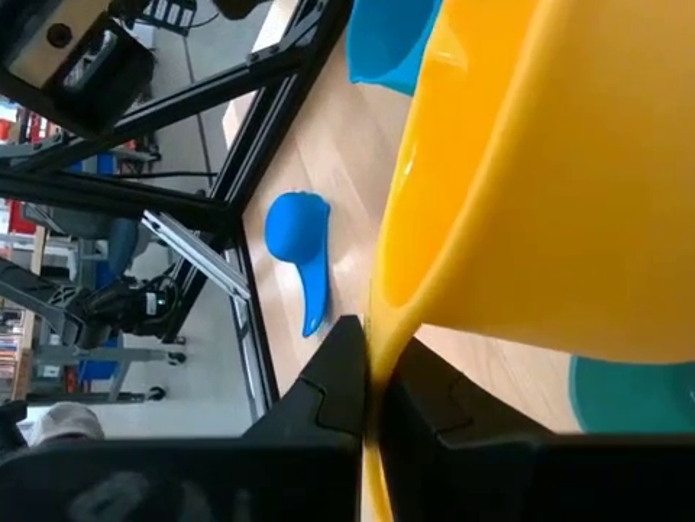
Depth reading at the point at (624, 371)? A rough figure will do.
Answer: 16 centimetres
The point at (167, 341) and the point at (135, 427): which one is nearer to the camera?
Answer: the point at (167, 341)
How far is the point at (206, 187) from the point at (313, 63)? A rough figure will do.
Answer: 22 centimetres
